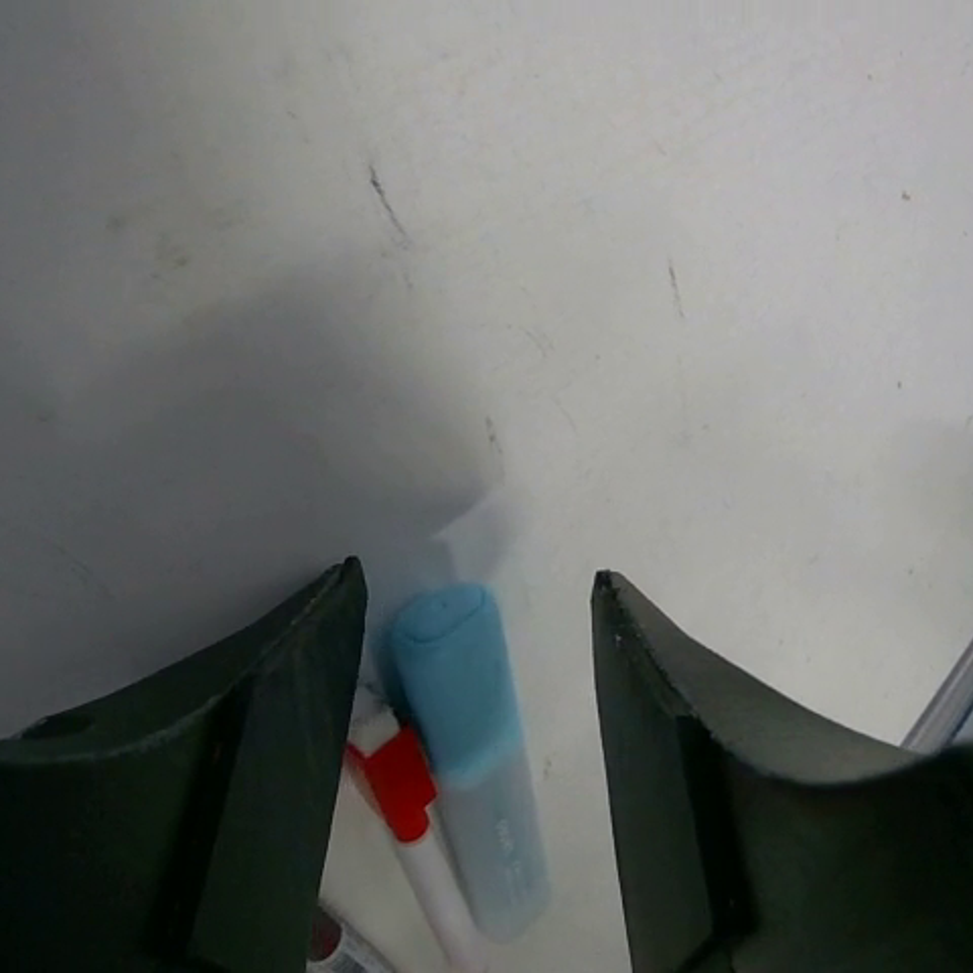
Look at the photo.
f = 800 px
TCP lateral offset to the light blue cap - 7 mm left.
